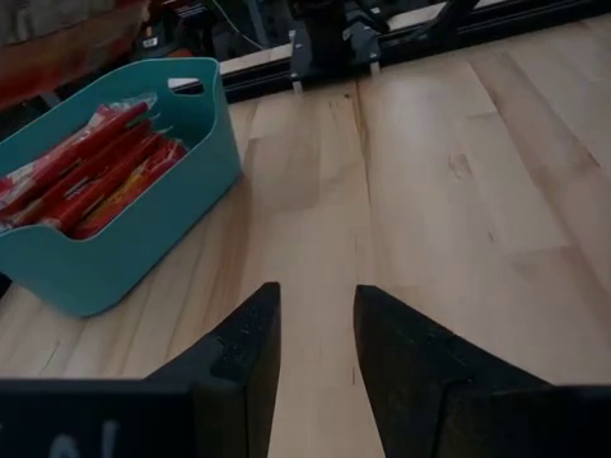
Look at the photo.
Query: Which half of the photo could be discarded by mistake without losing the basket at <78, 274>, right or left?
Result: right
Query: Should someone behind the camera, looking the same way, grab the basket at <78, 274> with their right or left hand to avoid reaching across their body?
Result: left
